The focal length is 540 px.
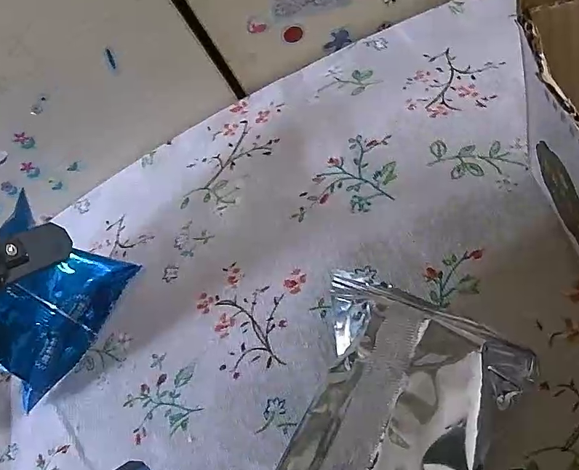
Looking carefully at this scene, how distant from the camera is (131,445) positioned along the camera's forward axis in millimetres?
209

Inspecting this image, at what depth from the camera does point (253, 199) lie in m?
0.261

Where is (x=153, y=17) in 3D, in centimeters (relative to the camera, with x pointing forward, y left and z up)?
(25.9, 7.0, 11.4)

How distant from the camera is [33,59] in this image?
0.250 m

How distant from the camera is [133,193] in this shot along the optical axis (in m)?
0.307

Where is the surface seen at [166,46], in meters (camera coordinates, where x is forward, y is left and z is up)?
(0.274, 0.066, 0.103)

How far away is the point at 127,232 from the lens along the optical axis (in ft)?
0.951

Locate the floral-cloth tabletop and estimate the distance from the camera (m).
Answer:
(270, 197), 0.256 m

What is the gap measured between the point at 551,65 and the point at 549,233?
65 mm

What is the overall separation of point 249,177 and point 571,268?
159mm

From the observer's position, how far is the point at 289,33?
0.292 m

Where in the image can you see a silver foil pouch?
(394, 423)

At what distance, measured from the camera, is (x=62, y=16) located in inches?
9.44

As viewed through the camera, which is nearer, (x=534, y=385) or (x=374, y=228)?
(x=534, y=385)

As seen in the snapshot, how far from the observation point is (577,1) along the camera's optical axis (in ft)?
0.445

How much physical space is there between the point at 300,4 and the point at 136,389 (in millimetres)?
214

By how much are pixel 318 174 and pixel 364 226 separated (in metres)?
0.042

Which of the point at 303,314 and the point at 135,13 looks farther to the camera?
the point at 135,13

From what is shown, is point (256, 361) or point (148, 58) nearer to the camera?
point (256, 361)
